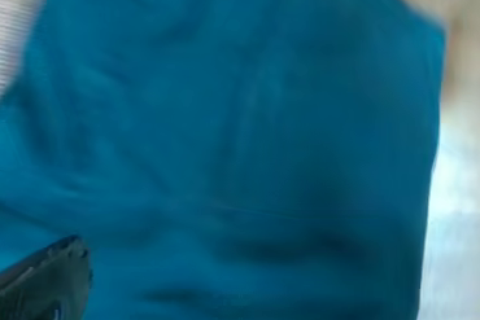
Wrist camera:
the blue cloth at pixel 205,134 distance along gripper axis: 13.9cm
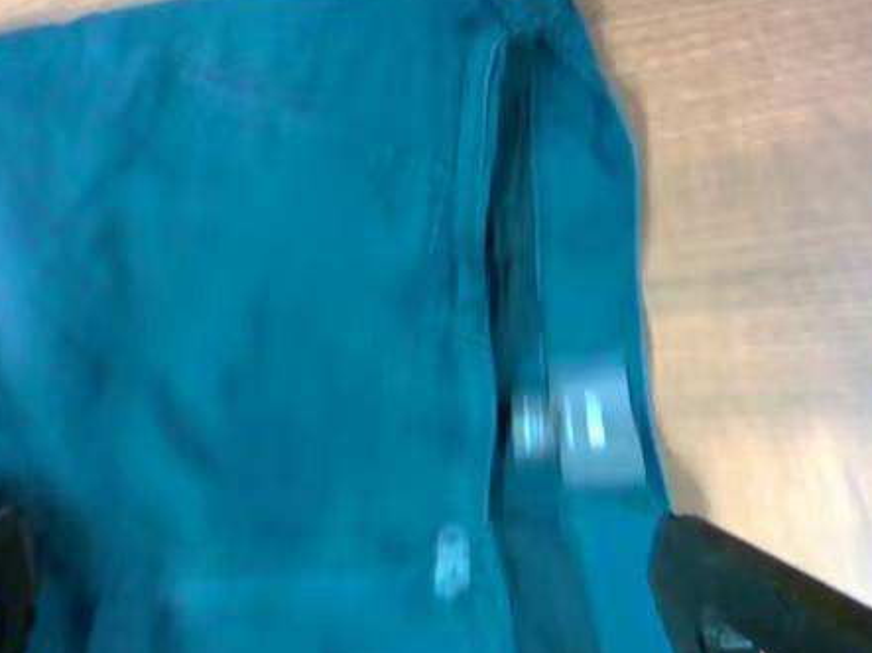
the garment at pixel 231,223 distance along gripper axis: 23.0cm
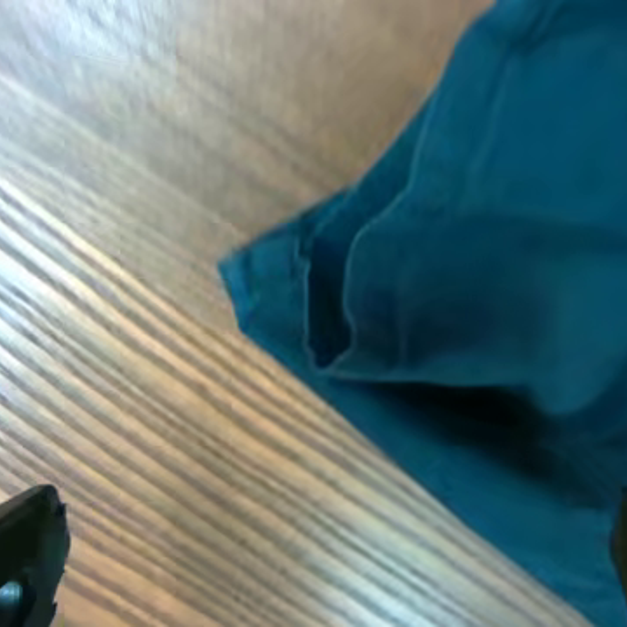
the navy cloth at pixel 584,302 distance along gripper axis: 9.2cm
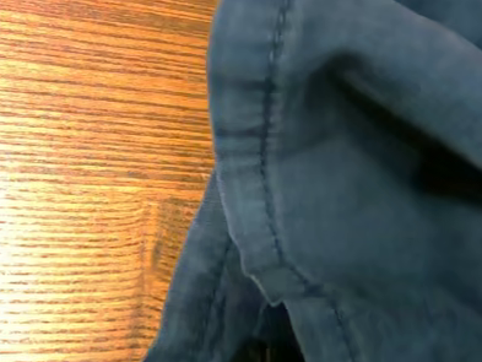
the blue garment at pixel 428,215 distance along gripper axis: 4.0cm
